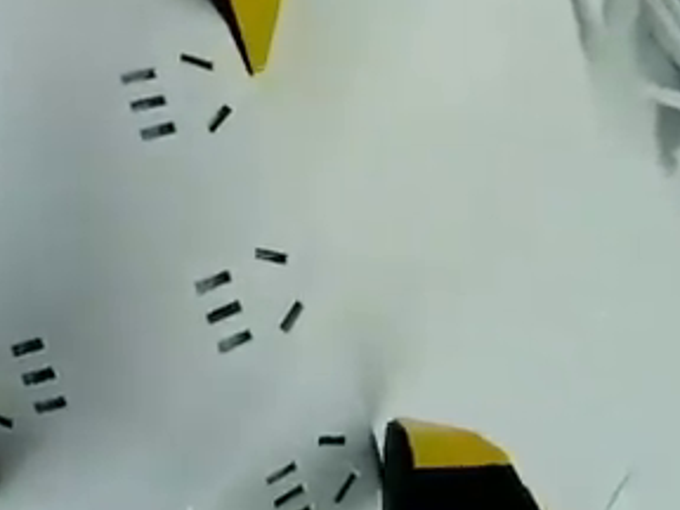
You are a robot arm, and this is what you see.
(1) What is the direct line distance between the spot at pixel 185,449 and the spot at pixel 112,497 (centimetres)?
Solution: 1.9 centimetres.
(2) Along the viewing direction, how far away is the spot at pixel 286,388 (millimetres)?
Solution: 104 millimetres.
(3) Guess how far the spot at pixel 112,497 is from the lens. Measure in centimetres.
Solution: 8.6 centimetres.
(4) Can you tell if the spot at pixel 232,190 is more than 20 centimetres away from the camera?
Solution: No.
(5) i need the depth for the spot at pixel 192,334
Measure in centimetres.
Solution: 9.5 centimetres.
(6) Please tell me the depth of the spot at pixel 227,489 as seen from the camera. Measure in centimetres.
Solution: 9.5 centimetres.
